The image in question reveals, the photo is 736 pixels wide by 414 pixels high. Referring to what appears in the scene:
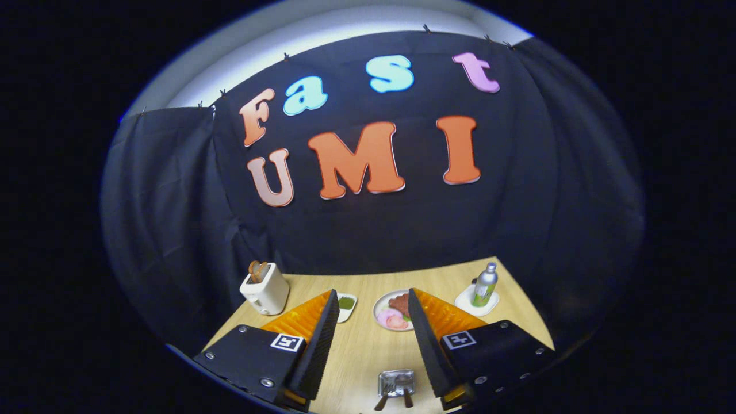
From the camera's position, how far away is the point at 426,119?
1.957 feet

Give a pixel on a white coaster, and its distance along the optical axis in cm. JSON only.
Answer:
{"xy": [466, 302], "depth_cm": 50.8}

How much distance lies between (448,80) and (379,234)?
81.3 cm

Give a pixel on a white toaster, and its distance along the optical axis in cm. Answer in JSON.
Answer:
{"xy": [265, 290], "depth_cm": 53.5}

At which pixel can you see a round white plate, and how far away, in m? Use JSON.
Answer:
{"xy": [384, 305], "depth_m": 0.578}

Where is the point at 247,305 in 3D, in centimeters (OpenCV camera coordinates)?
(-56.6, 47.0, 60.7)

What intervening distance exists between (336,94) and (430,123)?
40.0cm

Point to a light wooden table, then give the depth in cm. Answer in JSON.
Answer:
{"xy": [362, 351], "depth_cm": 39.8}

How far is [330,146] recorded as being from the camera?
2.310ft

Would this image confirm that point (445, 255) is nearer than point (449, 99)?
No

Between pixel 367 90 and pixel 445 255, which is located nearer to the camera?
pixel 367 90

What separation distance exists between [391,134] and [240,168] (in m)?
0.821

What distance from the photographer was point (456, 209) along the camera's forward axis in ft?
2.368

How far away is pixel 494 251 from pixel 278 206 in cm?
111.3

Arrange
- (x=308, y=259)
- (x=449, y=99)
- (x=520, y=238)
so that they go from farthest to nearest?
1. (x=308, y=259)
2. (x=520, y=238)
3. (x=449, y=99)

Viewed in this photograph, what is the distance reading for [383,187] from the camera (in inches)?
29.07

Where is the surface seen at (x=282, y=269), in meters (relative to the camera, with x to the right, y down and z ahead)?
(-0.590, 0.407, 1.069)

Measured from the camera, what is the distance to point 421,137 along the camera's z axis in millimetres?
631

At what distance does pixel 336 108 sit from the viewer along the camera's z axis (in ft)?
2.071

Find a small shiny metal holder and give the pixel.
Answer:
(395, 382)

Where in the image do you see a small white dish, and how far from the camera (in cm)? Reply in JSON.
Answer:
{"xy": [346, 306], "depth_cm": 59.6}

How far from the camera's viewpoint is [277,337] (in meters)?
0.065

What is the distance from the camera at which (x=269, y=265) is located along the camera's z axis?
68.1cm
